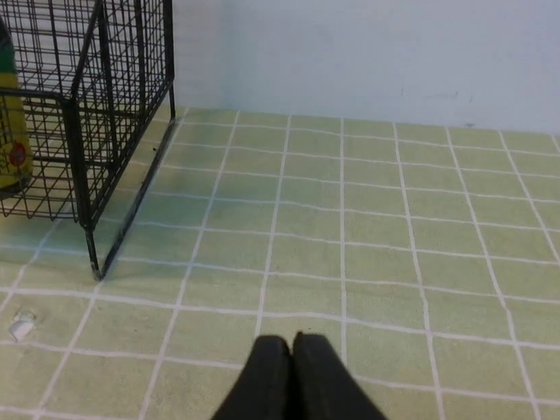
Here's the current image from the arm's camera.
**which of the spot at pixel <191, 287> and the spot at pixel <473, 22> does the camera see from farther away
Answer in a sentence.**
Between the spot at pixel <191, 287> and the spot at pixel <473, 22>, the one lying at greater depth is the spot at pixel <473, 22>.

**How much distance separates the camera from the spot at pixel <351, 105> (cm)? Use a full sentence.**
The distance from the camera to the spot at pixel <351, 105> comes out to 57.7 centimeters.

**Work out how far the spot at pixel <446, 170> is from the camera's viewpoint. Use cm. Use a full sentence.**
The distance from the camera to the spot at pixel <446, 170> comes out to 51.7 centimeters.

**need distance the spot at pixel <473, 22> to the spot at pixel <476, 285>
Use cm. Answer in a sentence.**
The real-world distance between the spot at pixel <473, 22> and the spot at pixel <476, 285> is approximately 24.5 centimeters.

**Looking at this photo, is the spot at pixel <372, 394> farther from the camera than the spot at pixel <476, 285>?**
No

